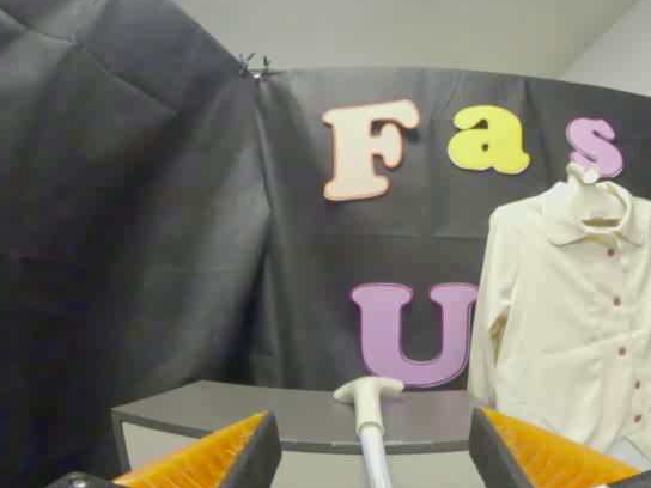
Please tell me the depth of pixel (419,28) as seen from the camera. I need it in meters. Depth: 2.014 meters.
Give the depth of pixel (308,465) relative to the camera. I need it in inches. That's 14.7 inches.
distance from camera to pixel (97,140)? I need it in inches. Its depth is about 22.9 inches.
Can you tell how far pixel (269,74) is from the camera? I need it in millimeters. 1116 millimeters.
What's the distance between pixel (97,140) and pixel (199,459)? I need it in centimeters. 66.1 centimeters
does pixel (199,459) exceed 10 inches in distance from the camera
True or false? false
